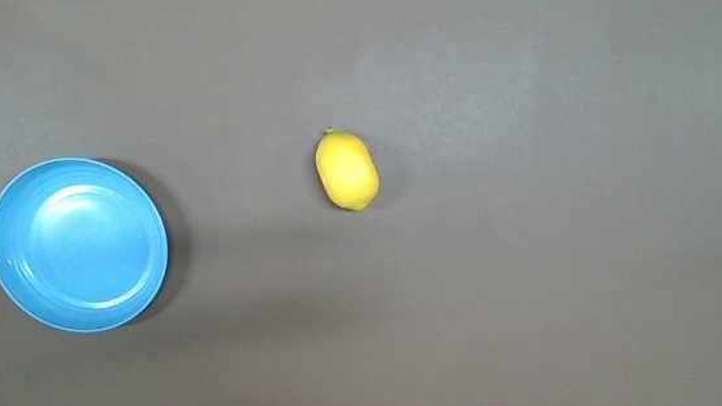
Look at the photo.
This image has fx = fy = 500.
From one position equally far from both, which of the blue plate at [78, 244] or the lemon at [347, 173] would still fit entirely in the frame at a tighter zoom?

The lemon

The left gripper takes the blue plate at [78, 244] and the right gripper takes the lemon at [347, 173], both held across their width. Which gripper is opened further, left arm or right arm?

Left arm

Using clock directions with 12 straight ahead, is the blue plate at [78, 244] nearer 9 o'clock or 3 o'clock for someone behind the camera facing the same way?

9 o'clock

